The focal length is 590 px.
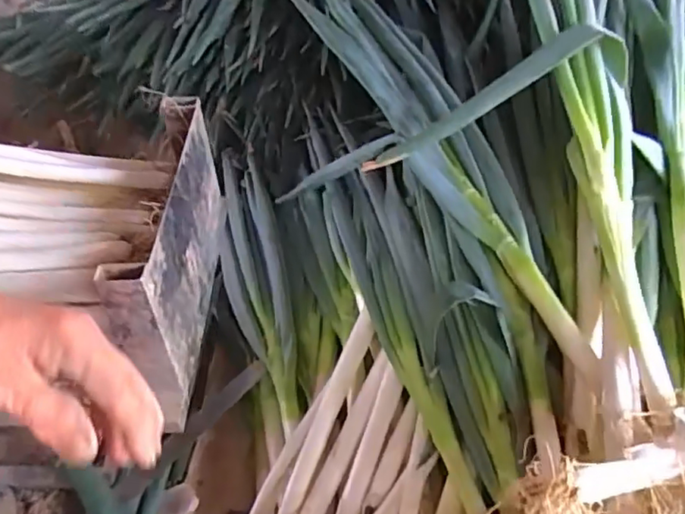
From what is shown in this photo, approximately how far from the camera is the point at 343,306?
807 millimetres

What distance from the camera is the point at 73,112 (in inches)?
50.67

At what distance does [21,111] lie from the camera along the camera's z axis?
52.35 inches

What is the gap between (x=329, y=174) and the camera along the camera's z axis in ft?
2.603

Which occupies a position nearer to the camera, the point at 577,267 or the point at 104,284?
the point at 104,284

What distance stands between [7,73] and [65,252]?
1.012 metres

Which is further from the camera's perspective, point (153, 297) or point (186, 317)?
point (186, 317)

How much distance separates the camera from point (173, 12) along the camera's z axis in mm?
1044

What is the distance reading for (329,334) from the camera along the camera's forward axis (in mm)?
801

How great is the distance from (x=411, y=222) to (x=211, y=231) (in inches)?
10.24

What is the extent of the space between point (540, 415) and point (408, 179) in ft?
1.121

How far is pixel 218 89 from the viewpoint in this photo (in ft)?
3.576

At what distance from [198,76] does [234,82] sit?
0.069 meters

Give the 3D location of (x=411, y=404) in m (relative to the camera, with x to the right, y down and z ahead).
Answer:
(0.074, 0.158, 0.631)

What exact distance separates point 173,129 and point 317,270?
0.948 ft

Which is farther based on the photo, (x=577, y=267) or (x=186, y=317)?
(x=577, y=267)

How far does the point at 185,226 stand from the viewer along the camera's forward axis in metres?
0.588

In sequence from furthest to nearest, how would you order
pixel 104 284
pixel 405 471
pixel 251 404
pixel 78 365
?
pixel 251 404, pixel 405 471, pixel 104 284, pixel 78 365

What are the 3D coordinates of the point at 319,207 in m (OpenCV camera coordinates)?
(-0.036, -0.077, 0.915)

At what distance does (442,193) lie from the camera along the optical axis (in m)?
0.666

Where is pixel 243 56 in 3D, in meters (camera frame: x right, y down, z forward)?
(-0.172, -0.349, 1.025)

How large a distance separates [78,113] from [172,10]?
37.9 cm

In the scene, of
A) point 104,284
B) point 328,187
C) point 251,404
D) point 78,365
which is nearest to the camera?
point 78,365
